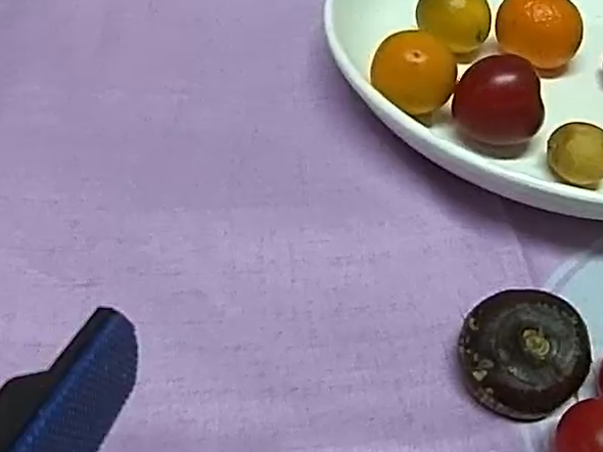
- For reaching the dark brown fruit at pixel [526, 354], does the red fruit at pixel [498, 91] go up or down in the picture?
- down
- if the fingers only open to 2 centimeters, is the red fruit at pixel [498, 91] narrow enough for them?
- no
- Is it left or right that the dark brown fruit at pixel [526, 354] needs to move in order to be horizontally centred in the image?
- left
